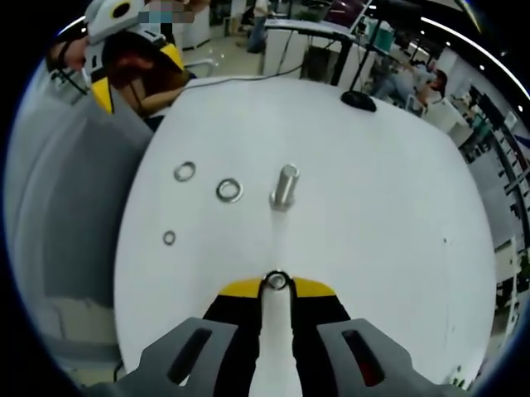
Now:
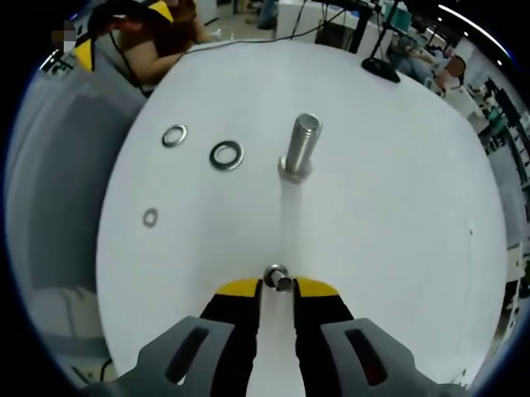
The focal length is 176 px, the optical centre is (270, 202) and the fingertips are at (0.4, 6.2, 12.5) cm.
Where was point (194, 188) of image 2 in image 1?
[205, 216]
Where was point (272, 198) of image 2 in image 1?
[265, 222]
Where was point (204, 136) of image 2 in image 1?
[210, 172]
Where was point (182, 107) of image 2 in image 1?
[188, 144]
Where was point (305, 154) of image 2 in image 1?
[289, 192]
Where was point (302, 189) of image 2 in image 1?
[288, 216]
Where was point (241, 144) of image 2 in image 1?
[240, 182]
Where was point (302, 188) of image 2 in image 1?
[288, 214]
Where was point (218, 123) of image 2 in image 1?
[219, 159]
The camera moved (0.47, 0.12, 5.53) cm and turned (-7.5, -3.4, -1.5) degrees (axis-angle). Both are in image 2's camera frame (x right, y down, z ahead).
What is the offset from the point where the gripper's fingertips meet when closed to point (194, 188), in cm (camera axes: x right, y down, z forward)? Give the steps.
In image 1: (205, 216)
Lens distortion: small
With the camera's turn undone = (205, 216) rotated by (7.5, 3.4, 1.5) degrees = (217, 191)
Parallax in x = 217 - 194 = 23 px
Pixels from centre = 217 - 270 = -53 px
Depth = (focal length * move right - pixels from centre * move ahead) / parallax = (176 * 0.47 - (-53) * 5.53) / 23 = (82.72 - (-293.09)) / 23 = 375.81 / 23 = 16.3 cm
Right of the camera ~ -7.6 cm
Down from the camera ~ -1.4 cm
Offset = (right, down, depth) - fingertips = (-7.6, -1.4, 16.3) - (0.4, 6.2, 12.5) = (-8.0, -7.6, 3.8) cm
If I closed now, would that point be between the fingertips? no
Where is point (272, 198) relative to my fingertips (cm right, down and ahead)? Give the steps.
In image 1: (265, 222)
Lens distortion: small
With the camera's turn undone = (265, 222) rotated by (7.5, 3.4, 1.5) degrees = (275, 199)
Parallax in x = 275 - 272 = 3 px, too small to triangulate
Depth by eye ~ 16.0 cm
Right of the camera = (x - centre x) * depth / focal length = (272 - 270) * 16.0 / 176 = 0.2 cm
Down from the camera = (y - centre y) * depth / focal length = (198 - 202) * 16.0 / 176 = -0.4 cm
Offset = (right, down, depth) - fingertips = (0.2, -0.4, 16.0) - (0.4, 6.2, 12.5) = (-0.2, -6.6, 3.5) cm
If I closed now, would that point be between the fingertips? no
